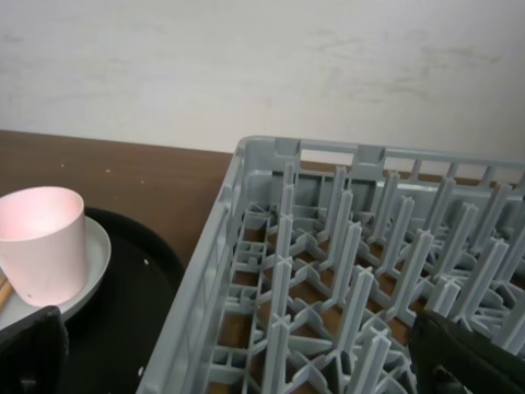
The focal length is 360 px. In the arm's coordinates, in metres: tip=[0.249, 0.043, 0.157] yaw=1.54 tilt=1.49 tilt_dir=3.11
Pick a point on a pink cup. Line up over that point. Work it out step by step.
Pink cup: at (34, 241)
Where the gripper would land: below the picture
Offset right in the picture: about -0.145 m
Offset up in the picture: about 0.143 m
Picture right, in the arm's axes = (cos(yaw), sin(yaw)) = (cos(1.54), sin(1.54)) = (0.031, 1.000)
Picture up, in the arm's axes = (-sin(yaw), cos(yaw)) = (-1.000, 0.031)
Move = offset right * picture right + offset up * picture up = -0.145 * (0.031, 1.000) + 0.143 * (-1.000, 0.031) = (-0.147, -0.141) m
New position = tip + move = (0.249, 0.043) + (-0.147, -0.141) = (0.102, -0.098) m
Length of the move = sqrt((-0.147)^2 + (-0.141)^2) = 0.204 m
Lined up already (within 0.02 m)? 0.204 >= 0.02, so no
